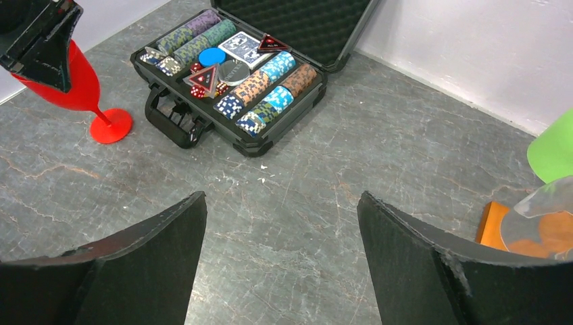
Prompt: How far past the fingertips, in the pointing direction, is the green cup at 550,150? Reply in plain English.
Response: The gripper's remaining advance to be level with the green cup at 550,150 is 110 millimeters.

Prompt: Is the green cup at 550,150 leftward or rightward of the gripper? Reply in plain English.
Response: The green cup at 550,150 lies to the gripper's right.

